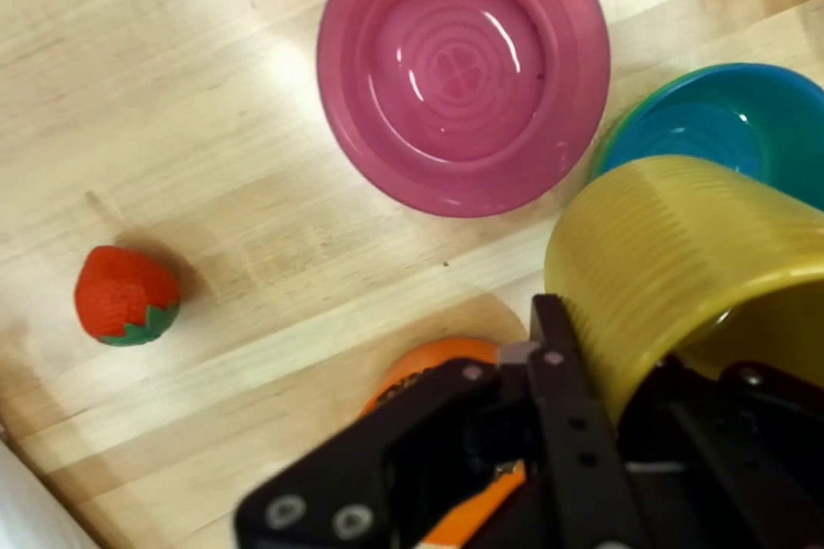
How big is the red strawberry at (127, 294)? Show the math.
Real size ≈ 4.5 cm
Edges: (115, 345), (138, 251)
Size in the image = √((138 − 115)² + (345 − 251)²) = 97 px
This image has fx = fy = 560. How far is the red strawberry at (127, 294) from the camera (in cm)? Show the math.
Distance from the camera = focal length × real size / size in the image = 560 × 4.5 / 97 = 26.0 cm
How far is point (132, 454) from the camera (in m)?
0.332
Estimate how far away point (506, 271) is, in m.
0.312
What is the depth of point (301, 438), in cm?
34.0
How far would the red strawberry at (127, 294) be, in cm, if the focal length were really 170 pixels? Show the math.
Distance from the camera = focal length × real size / size in the image = 170 × 4.5 / 97 = 7.9 cm
